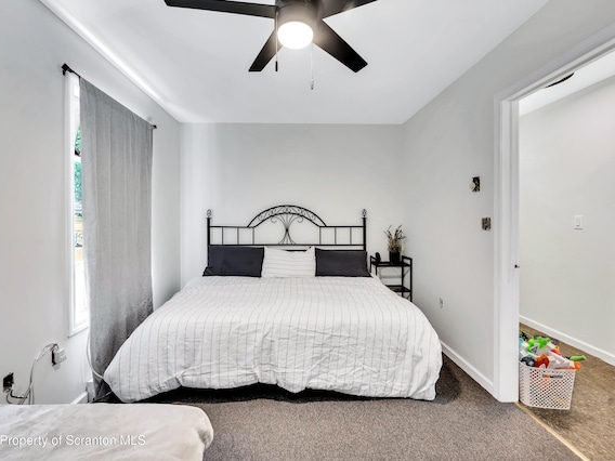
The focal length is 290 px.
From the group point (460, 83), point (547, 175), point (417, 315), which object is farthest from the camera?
point (547, 175)

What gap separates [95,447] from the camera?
0.83m

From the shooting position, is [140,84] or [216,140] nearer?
[140,84]

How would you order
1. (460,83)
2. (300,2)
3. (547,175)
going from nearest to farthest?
1. (300,2)
2. (460,83)
3. (547,175)

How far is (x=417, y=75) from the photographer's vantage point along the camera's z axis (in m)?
2.49

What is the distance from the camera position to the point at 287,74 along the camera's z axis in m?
2.44

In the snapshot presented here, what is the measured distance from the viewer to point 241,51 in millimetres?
2109

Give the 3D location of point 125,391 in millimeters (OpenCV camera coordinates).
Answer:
(-1186, 1043, 1857)

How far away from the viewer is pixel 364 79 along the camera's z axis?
254 cm

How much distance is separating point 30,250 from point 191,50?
1659 mm

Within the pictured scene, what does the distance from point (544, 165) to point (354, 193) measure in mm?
2085

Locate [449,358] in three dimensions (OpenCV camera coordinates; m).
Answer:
(1.32, 1.19, 2.69)

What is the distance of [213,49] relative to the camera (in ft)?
6.81

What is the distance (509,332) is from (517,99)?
161 cm

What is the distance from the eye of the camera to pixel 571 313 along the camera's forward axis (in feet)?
9.66

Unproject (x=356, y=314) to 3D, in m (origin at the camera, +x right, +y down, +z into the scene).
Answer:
(0.35, 0.60, 2.06)

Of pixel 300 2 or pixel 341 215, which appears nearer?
pixel 300 2

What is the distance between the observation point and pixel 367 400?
6.64 ft

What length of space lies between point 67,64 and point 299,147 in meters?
2.37

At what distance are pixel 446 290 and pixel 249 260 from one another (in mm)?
2079

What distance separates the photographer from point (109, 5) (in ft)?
5.45

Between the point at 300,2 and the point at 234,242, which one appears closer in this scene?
the point at 300,2

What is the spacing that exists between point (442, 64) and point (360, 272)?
208cm
